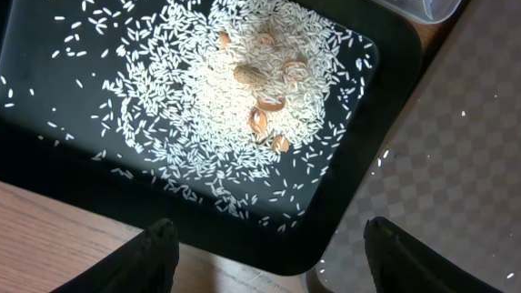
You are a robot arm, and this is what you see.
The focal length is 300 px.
Q1. Tell me the sideways distance I'd have to cover to line up with the black tray @ (15, 162).
A: 169mm left B: 169mm right
A1. A

